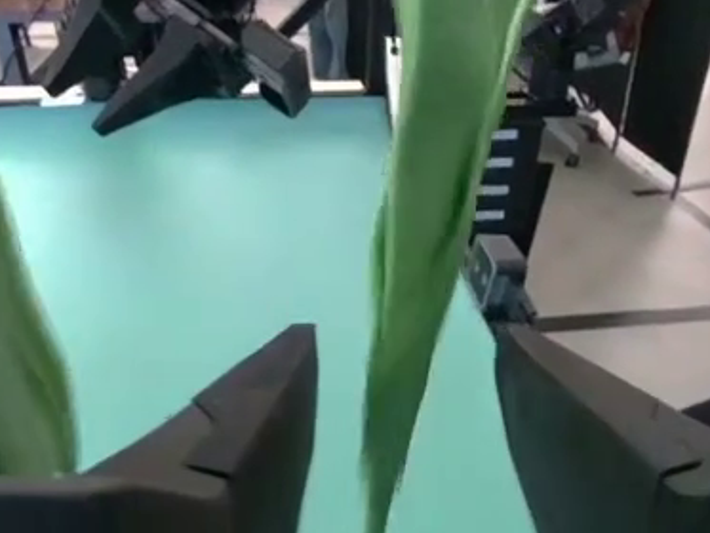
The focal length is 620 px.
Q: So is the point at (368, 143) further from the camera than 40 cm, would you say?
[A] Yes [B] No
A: A
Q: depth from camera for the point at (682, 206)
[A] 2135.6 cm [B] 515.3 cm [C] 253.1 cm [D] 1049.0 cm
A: C
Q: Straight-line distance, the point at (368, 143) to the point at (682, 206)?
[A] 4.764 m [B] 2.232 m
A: B
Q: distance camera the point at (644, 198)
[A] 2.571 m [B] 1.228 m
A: A
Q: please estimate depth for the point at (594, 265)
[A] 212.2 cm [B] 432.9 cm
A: A
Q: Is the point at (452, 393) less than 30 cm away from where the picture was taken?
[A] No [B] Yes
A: A
